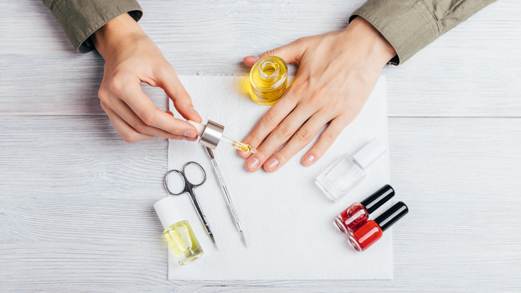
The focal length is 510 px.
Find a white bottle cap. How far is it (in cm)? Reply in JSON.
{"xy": [167, 212], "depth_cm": 51.1}
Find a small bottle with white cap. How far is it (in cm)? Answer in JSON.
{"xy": [349, 170], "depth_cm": 53.0}
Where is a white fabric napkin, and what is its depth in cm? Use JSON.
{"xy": [276, 199], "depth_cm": 53.3}
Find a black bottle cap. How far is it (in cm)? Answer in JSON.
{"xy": [378, 199], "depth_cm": 52.7}
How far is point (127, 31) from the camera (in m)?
0.517
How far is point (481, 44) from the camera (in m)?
0.557
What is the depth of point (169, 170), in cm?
53.7
